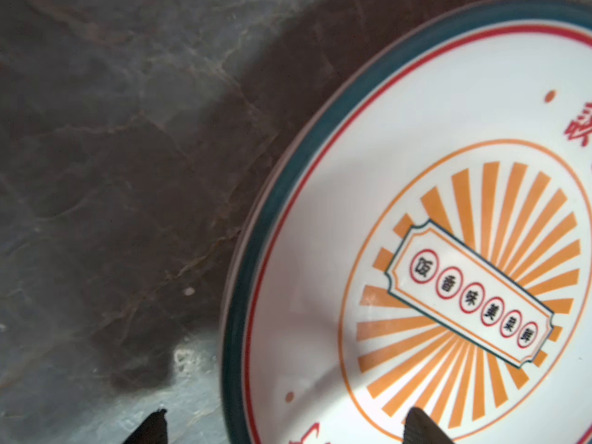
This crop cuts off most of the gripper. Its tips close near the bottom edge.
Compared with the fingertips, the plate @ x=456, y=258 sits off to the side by 60 millimetres to the right.
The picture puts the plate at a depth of 107 millimetres.
